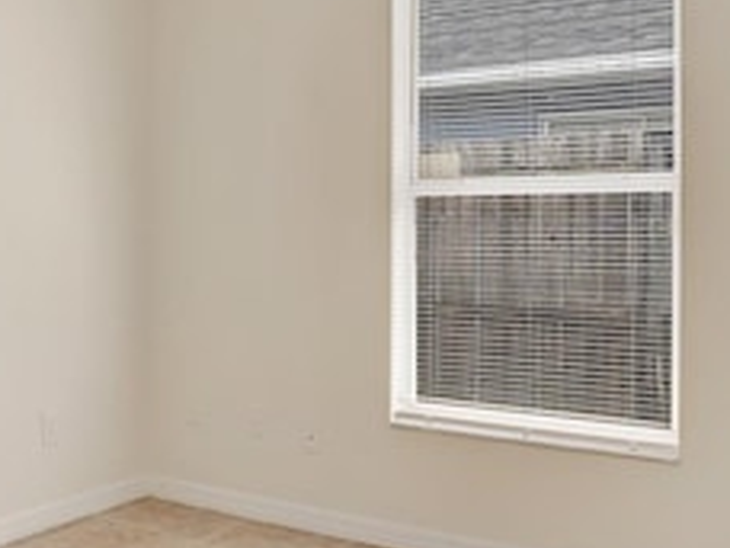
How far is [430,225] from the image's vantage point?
389cm

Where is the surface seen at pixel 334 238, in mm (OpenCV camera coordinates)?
(-129, -137, 3983)

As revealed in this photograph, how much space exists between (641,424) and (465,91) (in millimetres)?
1290

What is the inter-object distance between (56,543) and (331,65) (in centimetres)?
209

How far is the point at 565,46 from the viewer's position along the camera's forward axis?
3.60 metres

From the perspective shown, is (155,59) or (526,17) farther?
(155,59)

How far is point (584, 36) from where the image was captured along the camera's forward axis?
11.7 ft

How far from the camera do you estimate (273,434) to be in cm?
415

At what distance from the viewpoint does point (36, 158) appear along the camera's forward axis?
3.86 meters

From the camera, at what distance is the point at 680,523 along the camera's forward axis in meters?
3.40

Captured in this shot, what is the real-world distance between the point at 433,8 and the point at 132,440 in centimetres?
220

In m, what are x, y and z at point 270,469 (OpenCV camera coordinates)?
(-0.39, 0.78, 4.16)

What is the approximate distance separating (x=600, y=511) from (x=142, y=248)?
7.01ft

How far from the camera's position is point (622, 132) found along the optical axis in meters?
3.52

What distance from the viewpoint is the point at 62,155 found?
157 inches

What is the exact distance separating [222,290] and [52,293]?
0.70m

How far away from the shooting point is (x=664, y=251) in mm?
3486

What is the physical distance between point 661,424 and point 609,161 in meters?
0.86

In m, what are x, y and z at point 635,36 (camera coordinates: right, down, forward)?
(0.86, -0.77, 3.49)
